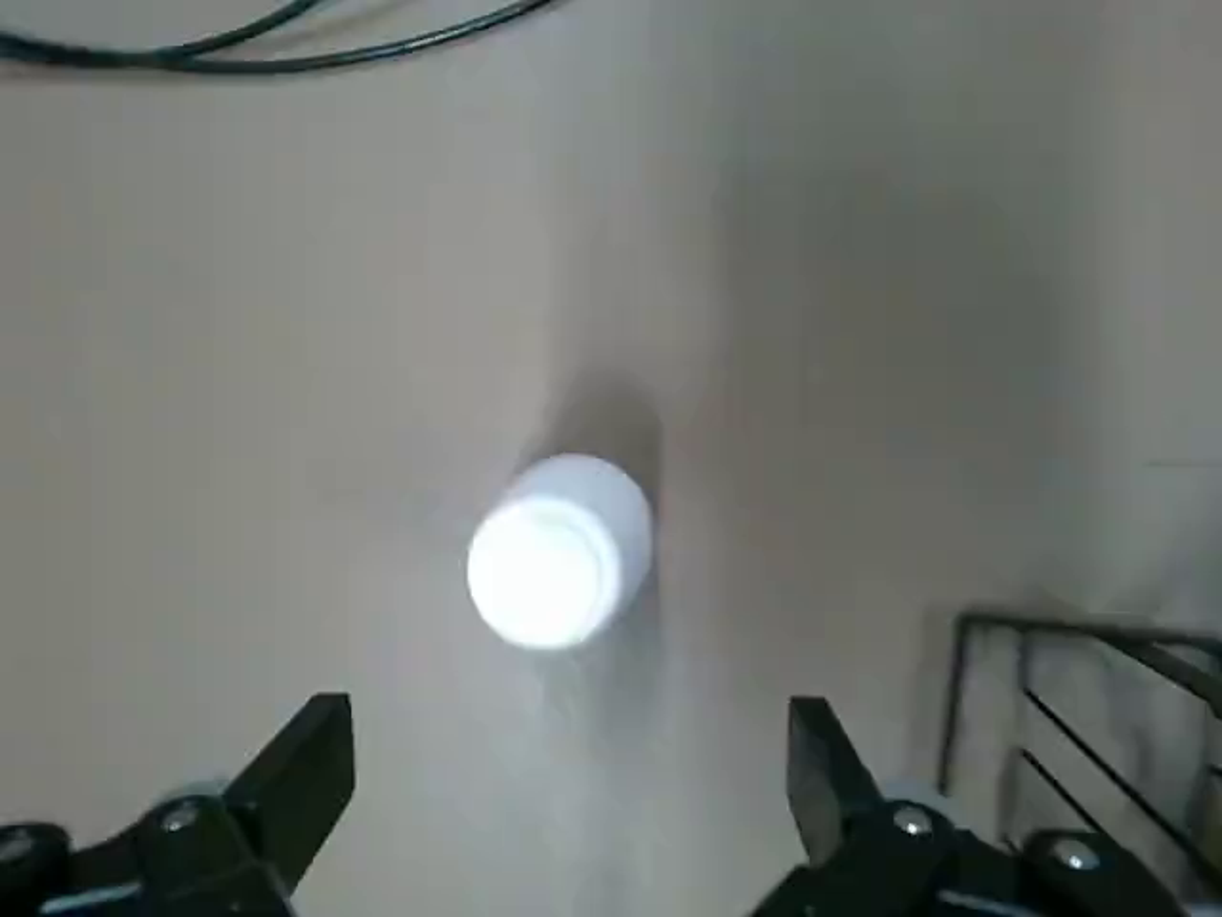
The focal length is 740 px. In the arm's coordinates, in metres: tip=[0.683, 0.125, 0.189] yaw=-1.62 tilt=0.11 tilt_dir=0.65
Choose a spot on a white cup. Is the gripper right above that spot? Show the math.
White cup: pixel (558, 547)
Spot straight below the gripper: (618, 600)
Offset right in the picture ≈ -0.021 m
Offset up in the picture ≈ 0.020 m
Picture right, in the arm's axes = (cos(yaw), sin(yaw)) = (cos(-1.62), sin(-1.62)) = (-0.049, -0.999)
Picture up, in the arm's axes = (-sin(yaw), cos(yaw)) = (0.999, -0.049)
Move = offset right * picture right + offset up * picture up = -0.021 * (-0.049, -0.999) + 0.020 * (0.999, -0.049) = (0.021, 0.020) m
New position = tip + move = (0.683, 0.125) + (0.021, 0.020) = (0.704, 0.145) m
Length of the move = sqrt(0.021^2 + 0.020^2) = 0.029 m
Lined up (within 0.02 m)? 0.029 >= 0.02, so no
